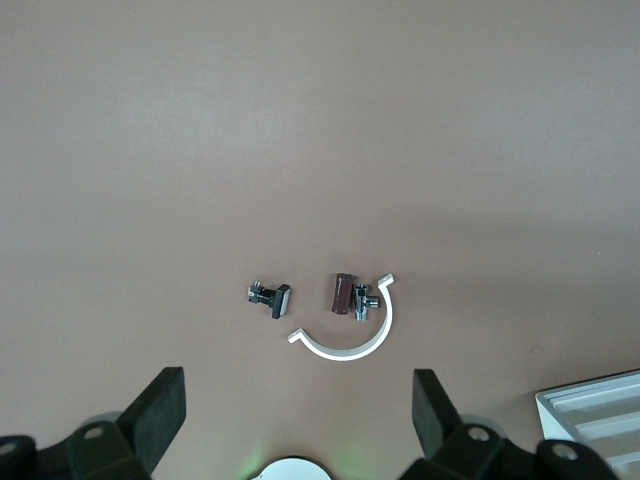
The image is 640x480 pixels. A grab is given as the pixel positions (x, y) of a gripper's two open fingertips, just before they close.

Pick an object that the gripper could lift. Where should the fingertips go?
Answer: [[336, 318], [365, 274]]

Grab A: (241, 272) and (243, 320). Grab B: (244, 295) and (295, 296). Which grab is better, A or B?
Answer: B

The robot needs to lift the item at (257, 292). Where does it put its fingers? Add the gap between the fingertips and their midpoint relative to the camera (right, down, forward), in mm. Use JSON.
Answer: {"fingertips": [[269, 283], [270, 318]], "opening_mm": 61, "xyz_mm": [-87, 93, 635]}

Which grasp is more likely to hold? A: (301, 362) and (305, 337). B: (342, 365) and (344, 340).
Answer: B

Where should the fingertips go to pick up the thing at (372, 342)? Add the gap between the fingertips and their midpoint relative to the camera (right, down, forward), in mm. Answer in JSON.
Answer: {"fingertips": [[359, 334], [375, 356]], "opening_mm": 47, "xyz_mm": [74, 168, 646]}

